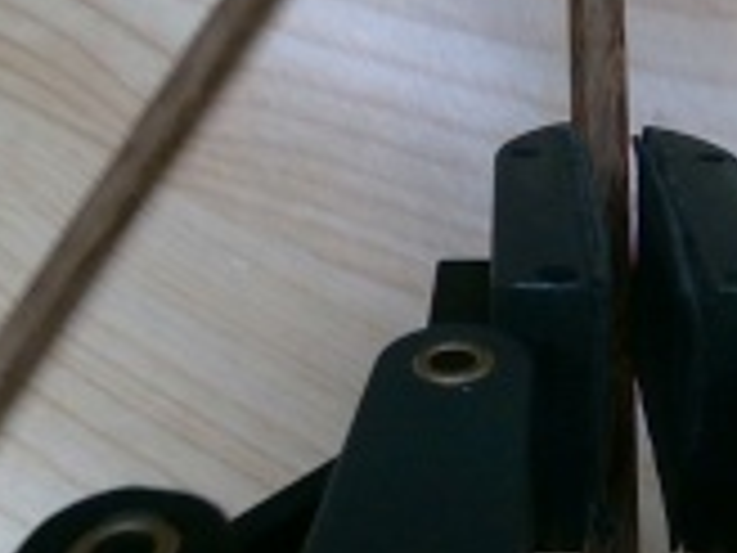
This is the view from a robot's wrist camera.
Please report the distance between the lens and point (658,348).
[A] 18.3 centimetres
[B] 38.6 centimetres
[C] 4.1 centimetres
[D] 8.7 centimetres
D
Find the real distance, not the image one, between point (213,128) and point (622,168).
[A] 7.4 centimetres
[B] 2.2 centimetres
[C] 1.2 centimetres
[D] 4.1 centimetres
A
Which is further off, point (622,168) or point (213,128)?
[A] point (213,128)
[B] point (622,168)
A
